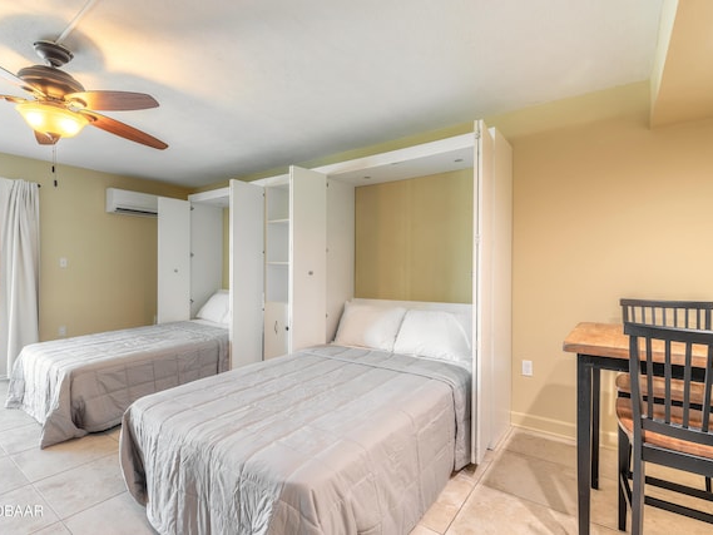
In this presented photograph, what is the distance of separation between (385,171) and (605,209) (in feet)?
5.08

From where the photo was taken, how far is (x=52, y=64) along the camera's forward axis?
176 centimetres

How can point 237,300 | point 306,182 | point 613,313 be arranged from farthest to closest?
point 237,300, point 306,182, point 613,313

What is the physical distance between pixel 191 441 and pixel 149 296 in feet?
12.9

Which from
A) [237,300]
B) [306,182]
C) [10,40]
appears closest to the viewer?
[10,40]

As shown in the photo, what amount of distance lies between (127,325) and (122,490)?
3122mm

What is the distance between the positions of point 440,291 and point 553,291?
2.70 ft

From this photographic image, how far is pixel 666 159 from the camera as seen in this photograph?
2205 mm

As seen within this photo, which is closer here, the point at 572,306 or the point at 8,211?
the point at 572,306

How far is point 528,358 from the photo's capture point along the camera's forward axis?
8.53ft

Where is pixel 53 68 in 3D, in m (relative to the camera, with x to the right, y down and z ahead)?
(-1.46, -0.96, 1.64)

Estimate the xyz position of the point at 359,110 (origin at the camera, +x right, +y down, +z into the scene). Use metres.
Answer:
(0.01, -1.16, 2.61)

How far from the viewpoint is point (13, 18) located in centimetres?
155

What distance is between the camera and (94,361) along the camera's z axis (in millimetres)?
2542

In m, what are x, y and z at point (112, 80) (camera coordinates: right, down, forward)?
(-1.50, -1.15, 2.10)

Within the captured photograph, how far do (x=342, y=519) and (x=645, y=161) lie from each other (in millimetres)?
2616

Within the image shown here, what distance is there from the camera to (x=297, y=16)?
1612 millimetres

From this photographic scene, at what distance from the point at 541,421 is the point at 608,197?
5.24 feet

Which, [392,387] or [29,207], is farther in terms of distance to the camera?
[29,207]

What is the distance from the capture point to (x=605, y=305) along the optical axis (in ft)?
7.73

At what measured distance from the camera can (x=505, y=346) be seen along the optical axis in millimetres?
2541

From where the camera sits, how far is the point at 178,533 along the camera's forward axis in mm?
1412

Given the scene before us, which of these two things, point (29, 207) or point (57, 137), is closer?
point (57, 137)
